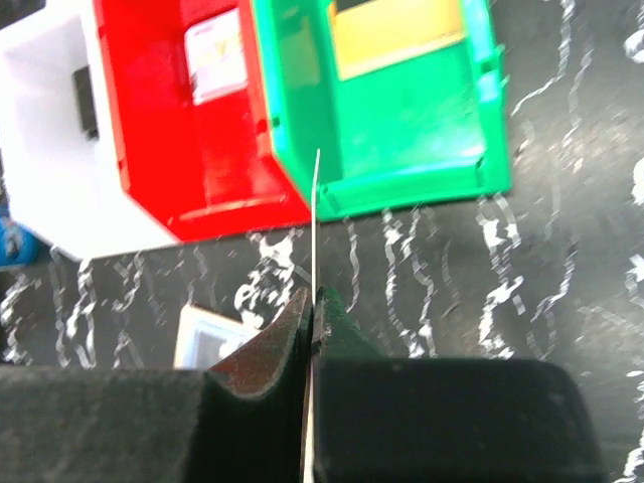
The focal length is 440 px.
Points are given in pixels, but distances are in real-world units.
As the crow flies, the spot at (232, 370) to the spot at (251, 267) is 27.9 cm.
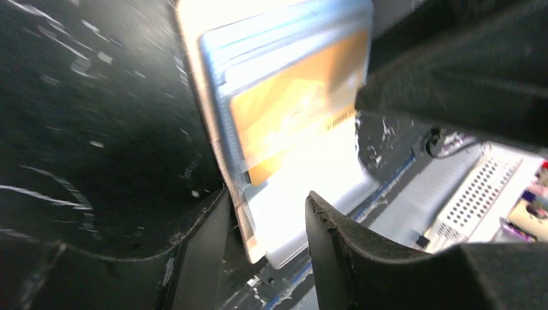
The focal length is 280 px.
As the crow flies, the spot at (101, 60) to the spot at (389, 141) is 25.4 cm.
